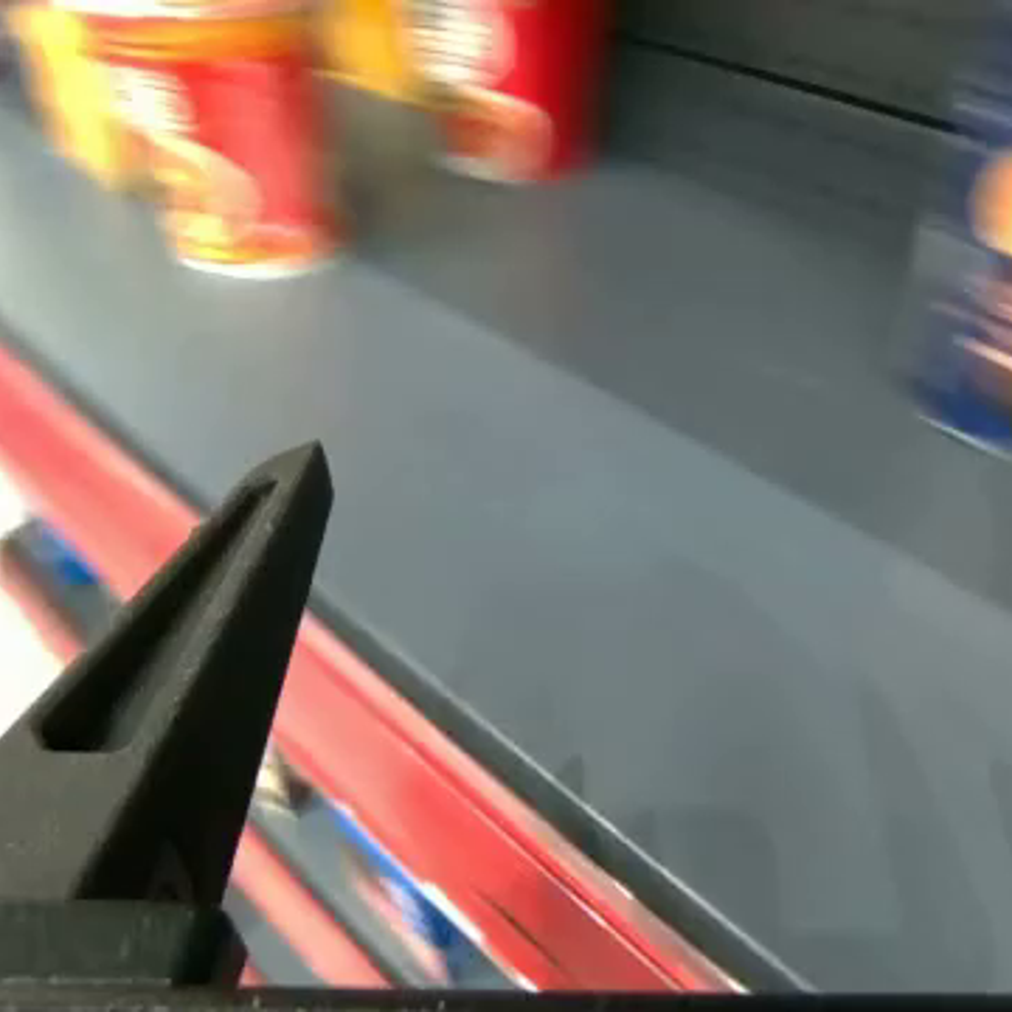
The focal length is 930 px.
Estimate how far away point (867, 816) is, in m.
0.223
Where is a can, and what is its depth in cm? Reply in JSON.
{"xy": [504, 52], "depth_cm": 41.3}
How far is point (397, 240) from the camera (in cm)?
41.5
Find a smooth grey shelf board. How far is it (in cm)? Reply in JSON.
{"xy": [673, 546], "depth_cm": 28.6}
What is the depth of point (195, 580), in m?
0.096
